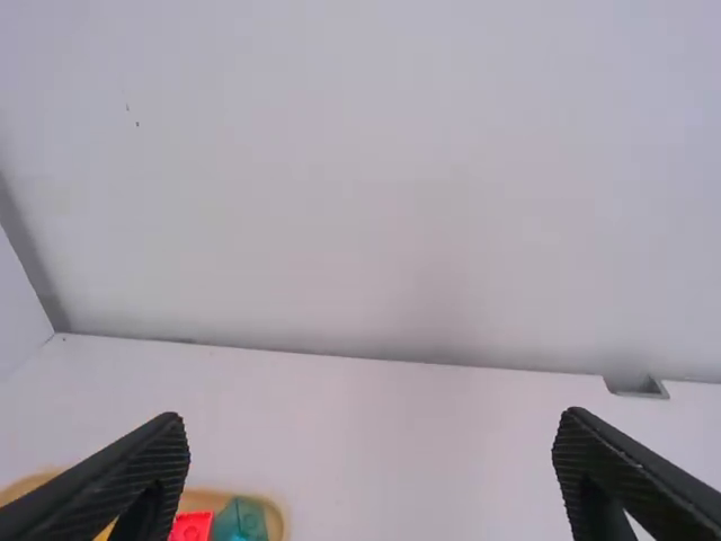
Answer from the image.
The forward distance from the fingertips along the approach axis to the small red block is 0.163 metres.
The side offset from the fingertips to the small red block works out to 0.144 metres left.
The TCP, moving up or down in the tool frame to center on the small red block, needs to go 0.270 metres down.
